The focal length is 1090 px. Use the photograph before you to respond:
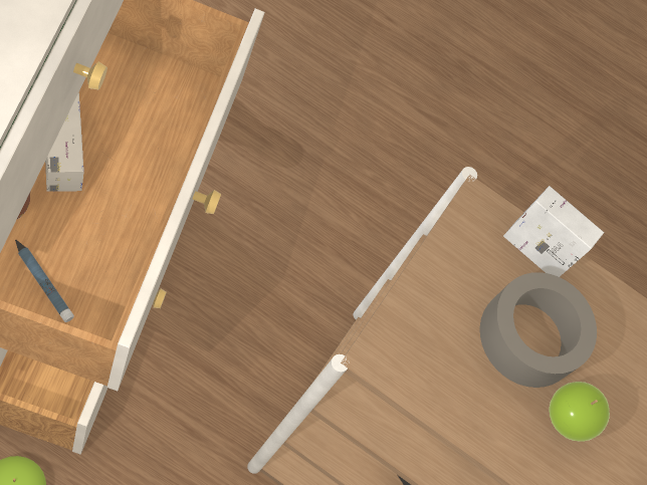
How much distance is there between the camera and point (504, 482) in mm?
1105

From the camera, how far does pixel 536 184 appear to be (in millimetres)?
1833

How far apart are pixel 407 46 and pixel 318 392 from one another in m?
0.885

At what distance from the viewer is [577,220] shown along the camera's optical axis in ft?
3.765

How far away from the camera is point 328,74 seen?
182.0 centimetres

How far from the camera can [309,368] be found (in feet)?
5.235

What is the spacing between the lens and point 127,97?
1.323m

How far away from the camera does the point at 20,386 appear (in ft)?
4.810

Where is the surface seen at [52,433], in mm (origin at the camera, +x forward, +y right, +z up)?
(1404, -348, -245)

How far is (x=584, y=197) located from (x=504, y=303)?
77.1 cm

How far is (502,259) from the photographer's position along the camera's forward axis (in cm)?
121.0

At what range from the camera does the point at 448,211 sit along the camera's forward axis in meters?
1.219

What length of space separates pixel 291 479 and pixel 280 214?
414mm

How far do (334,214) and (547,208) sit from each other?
1.996 ft

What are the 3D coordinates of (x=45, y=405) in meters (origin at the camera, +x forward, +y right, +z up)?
(1.464, -0.372, -0.218)

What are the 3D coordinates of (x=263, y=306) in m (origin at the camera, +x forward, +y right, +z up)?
(1.618, -0.089, -0.095)

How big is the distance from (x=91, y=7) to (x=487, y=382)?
54.9 cm

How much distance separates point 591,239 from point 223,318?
0.632 m
